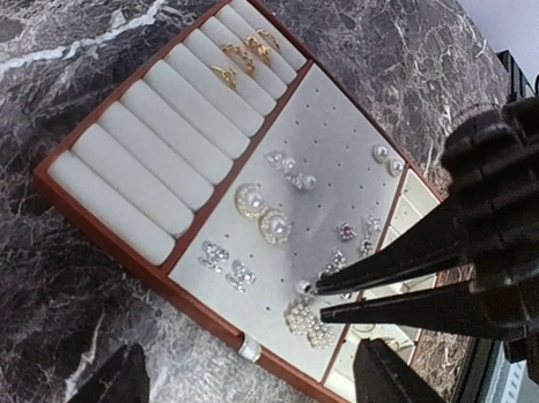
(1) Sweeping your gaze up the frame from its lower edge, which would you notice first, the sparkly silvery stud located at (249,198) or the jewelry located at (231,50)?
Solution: the sparkly silvery stud
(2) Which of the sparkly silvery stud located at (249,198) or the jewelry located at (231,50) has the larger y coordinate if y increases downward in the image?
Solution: the sparkly silvery stud
